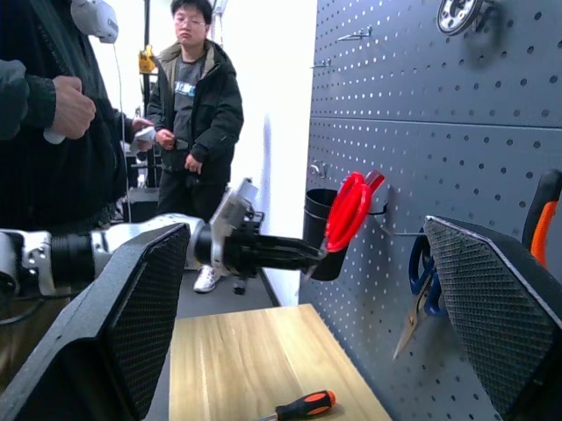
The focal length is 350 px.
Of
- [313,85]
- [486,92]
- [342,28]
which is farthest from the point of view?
[313,85]

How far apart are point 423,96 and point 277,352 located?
1.499 ft

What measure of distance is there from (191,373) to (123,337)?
53.8 cm

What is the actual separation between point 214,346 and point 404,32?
55.8 cm

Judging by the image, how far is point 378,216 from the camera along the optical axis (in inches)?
19.25

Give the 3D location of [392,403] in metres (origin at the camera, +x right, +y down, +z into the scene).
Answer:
(0.167, 0.275, 0.487)

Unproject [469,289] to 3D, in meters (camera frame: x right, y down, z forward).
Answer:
(0.047, 0.019, 0.083)

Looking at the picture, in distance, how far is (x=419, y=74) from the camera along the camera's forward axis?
1.282 feet

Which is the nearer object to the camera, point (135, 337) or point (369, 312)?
point (135, 337)

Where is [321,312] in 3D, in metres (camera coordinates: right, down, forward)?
(0.098, 0.218, 0.732)

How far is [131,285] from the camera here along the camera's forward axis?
0.223ft

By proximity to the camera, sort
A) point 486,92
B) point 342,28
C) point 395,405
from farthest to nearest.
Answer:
point 342,28, point 395,405, point 486,92

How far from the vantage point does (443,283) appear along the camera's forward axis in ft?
0.32

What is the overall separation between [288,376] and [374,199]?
0.30m

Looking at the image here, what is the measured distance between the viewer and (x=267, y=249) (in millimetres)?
393

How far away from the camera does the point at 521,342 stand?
0.07m

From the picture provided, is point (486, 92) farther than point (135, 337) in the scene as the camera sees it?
Yes

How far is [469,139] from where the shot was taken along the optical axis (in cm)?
32.5

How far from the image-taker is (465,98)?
328 millimetres

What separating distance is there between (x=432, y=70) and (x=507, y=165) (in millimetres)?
141

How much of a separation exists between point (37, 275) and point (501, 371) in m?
0.40

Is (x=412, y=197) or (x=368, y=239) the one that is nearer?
(x=412, y=197)

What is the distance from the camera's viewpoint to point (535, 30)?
262 mm
